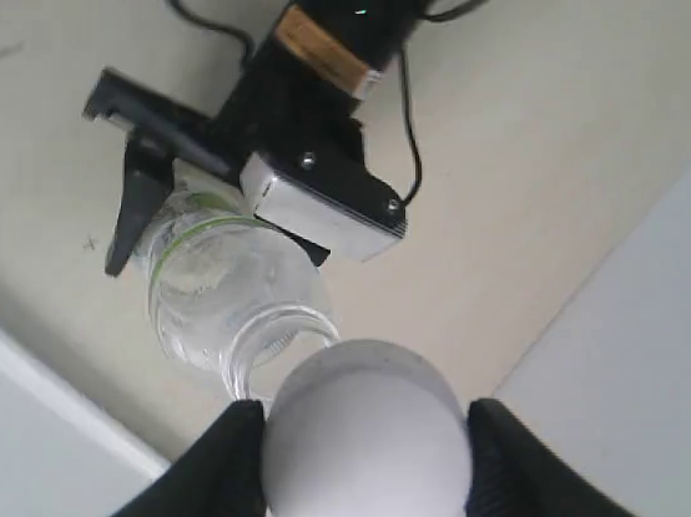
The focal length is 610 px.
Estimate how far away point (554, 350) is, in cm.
59.9
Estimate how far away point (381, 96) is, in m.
0.439
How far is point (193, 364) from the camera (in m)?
0.225
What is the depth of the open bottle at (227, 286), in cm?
23.7
